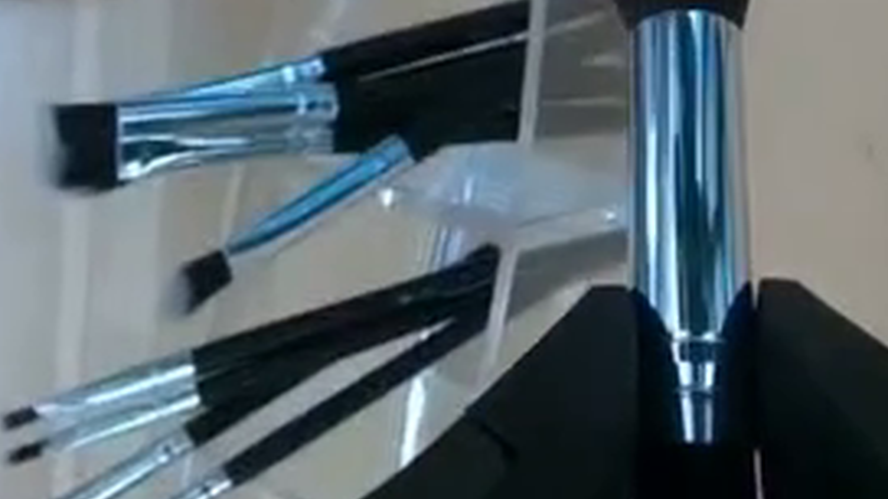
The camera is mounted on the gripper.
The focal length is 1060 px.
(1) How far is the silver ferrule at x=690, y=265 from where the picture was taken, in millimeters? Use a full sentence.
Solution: The silver ferrule at x=690, y=265 lies at roughly 94 mm from the camera.
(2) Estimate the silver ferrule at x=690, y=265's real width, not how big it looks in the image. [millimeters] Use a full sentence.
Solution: The width across the silver ferrule at x=690, y=265 works out to 10 mm.
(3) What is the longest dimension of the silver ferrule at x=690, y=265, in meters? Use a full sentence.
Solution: The longest measurement of the silver ferrule at x=690, y=265 is around 0.040 m.
